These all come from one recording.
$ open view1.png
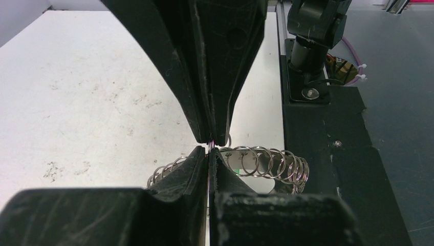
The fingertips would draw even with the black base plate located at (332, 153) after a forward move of 9.6 cm.
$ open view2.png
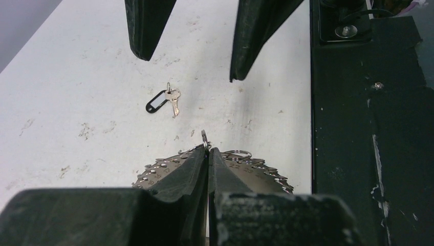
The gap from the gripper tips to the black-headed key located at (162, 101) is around 22.9 cm.
